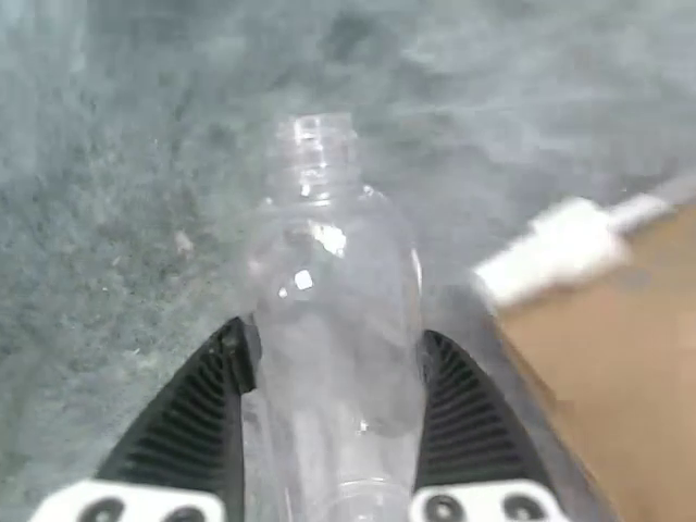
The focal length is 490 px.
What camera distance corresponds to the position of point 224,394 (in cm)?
10.4

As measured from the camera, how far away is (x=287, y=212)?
0.15 metres

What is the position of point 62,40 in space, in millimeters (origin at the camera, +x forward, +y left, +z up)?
(142, 81, 62)

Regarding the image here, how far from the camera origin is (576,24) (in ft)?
0.53

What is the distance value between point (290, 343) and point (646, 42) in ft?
0.50

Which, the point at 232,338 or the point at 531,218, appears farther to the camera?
the point at 531,218

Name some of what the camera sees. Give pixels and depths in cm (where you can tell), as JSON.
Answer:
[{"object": "box", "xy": [620, 369]}, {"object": "bare bottle", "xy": [332, 251], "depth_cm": 15.6}]

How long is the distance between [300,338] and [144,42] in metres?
0.10

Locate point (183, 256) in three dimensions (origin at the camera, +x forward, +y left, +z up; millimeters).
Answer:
(163, 53, 1)

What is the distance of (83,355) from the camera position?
0.17 meters

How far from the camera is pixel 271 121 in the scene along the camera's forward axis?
0.15 m

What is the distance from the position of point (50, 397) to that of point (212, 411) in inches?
4.25

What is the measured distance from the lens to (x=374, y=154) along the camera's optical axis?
0.531 feet

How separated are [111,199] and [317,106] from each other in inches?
2.79

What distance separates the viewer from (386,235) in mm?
163

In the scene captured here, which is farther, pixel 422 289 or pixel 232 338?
pixel 422 289

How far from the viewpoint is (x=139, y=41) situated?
0.14 metres
